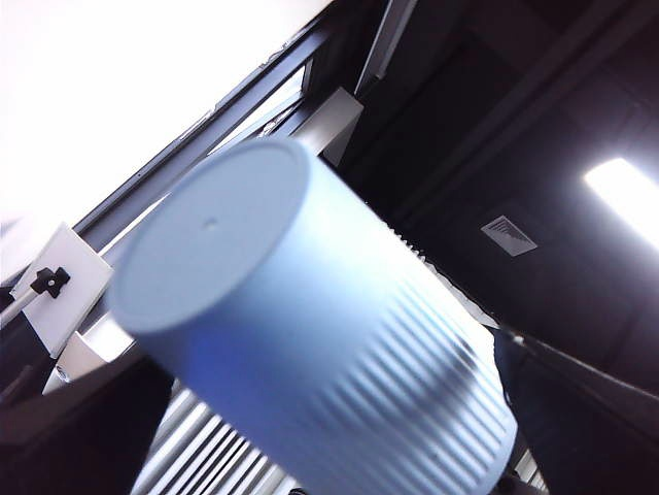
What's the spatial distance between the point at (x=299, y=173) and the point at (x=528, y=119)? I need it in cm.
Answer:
344.7cm
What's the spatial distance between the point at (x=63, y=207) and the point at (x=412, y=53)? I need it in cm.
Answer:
283.9cm
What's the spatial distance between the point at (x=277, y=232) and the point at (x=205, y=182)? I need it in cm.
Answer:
3.1cm
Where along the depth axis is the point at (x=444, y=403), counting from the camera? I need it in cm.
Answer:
11.6cm
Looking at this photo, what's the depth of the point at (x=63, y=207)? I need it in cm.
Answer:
136.1cm
